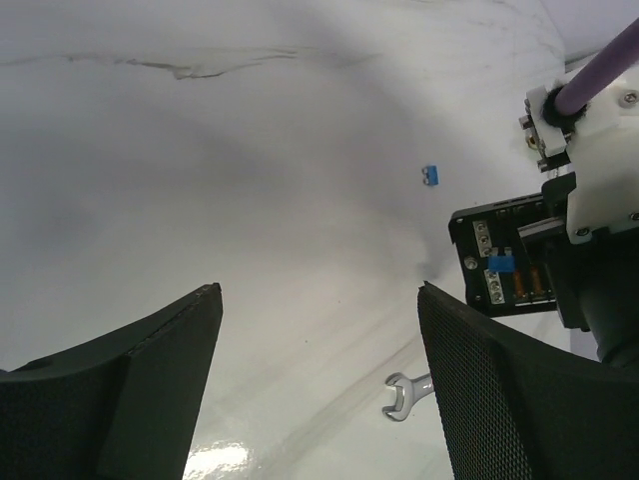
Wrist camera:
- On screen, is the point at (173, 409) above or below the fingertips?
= below
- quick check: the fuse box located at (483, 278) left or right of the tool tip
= right
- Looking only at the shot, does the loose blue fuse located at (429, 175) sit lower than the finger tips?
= no
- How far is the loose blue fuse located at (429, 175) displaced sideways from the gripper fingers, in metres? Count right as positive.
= 0.111
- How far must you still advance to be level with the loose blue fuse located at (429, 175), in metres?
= 0.202
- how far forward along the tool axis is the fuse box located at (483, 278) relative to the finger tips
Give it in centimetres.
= 9.0
